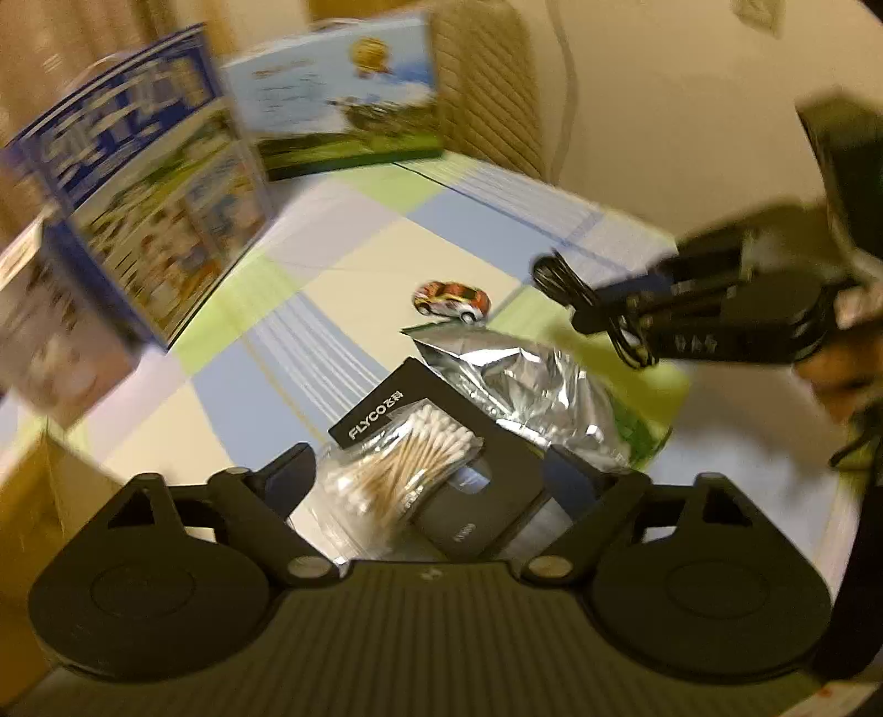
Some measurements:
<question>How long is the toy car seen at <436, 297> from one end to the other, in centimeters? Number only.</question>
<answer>6.6</answer>
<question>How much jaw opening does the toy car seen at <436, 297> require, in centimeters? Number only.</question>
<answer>2.8</answer>
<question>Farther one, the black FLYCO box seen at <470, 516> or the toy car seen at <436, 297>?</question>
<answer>toy car</answer>
